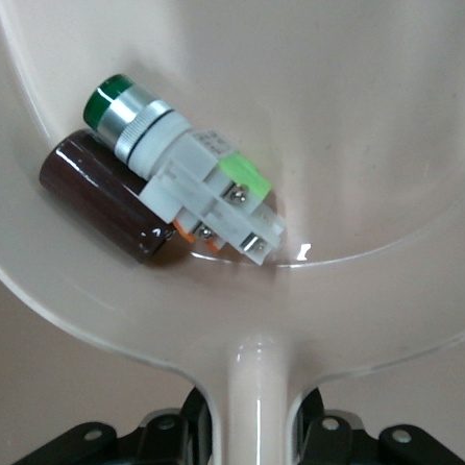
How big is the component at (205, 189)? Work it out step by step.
Actual size ≈ 8.2 cm
Edge pixels: (92, 96), (276, 247)
Size in the image = √((276 - 92)² + (247 - 96)²) = 238 px
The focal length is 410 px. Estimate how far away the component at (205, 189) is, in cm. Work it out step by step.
Depth = focal length · actual size / size in the image = 410 · 8.2 / 238 = 14.1 cm
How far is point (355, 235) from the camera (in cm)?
17.1
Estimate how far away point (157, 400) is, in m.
0.491
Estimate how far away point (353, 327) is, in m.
0.151
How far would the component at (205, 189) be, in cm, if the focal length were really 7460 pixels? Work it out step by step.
Depth = focal length · actual size / size in the image = 7460 · 8.2 / 238 = 257.0 cm
